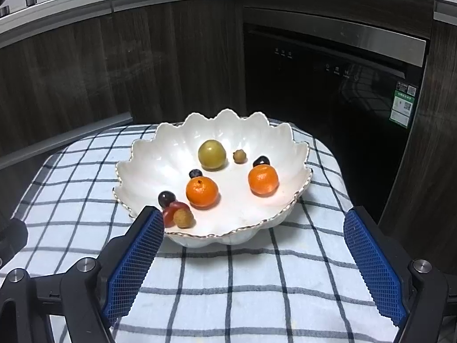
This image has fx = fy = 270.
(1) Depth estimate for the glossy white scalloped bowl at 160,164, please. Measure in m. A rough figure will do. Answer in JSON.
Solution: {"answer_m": 0.45}
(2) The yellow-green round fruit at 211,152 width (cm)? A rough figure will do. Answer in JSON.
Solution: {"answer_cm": 5}
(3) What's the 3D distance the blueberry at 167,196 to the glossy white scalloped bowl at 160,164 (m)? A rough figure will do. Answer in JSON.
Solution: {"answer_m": 0.09}
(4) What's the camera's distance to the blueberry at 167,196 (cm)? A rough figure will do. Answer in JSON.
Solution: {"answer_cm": 38}
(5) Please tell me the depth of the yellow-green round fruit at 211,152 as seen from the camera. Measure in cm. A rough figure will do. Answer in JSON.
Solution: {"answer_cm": 45}
